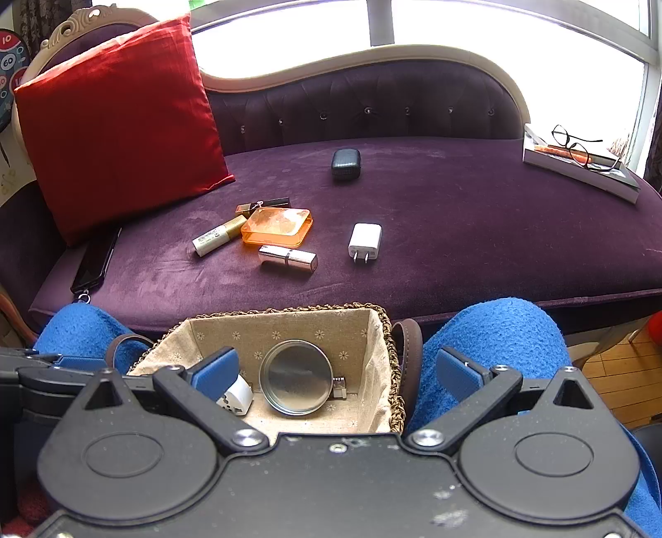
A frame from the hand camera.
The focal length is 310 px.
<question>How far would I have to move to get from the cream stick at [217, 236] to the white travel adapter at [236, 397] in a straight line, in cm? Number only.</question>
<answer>21.1</answer>
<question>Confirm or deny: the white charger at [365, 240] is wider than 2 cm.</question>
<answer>yes</answer>
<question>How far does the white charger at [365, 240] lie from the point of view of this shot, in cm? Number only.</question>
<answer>33.9</answer>
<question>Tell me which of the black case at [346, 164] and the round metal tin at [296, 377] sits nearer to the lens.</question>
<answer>round metal tin</answer>
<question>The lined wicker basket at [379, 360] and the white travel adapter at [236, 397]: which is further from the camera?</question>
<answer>white travel adapter</answer>
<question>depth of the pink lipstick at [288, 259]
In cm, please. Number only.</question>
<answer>33.5</answer>
